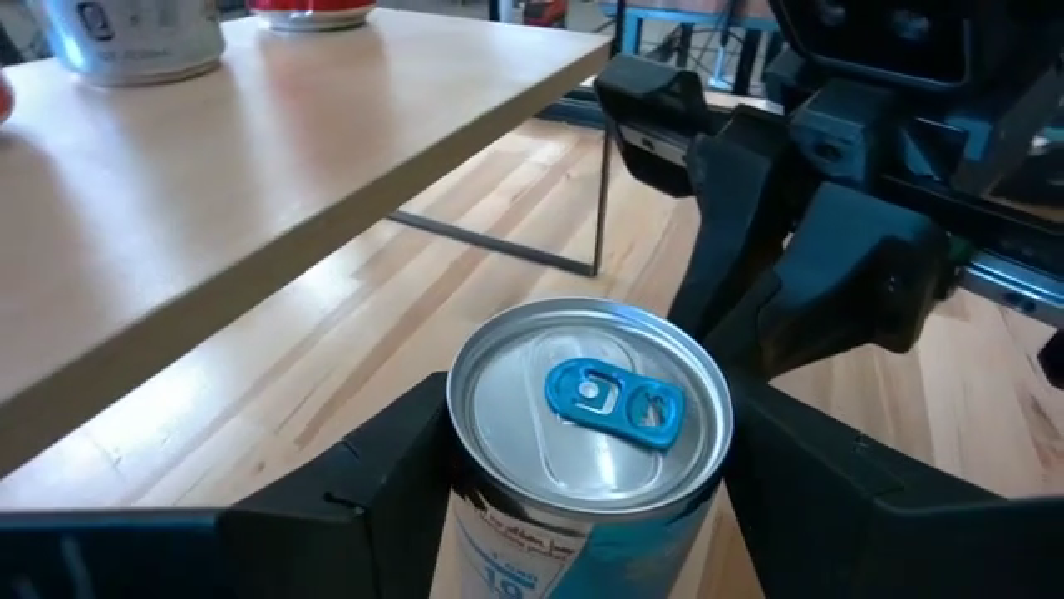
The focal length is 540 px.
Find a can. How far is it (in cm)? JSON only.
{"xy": [589, 400], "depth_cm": 9.5}
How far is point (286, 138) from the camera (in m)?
0.160
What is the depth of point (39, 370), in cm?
8.2
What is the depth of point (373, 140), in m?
0.160
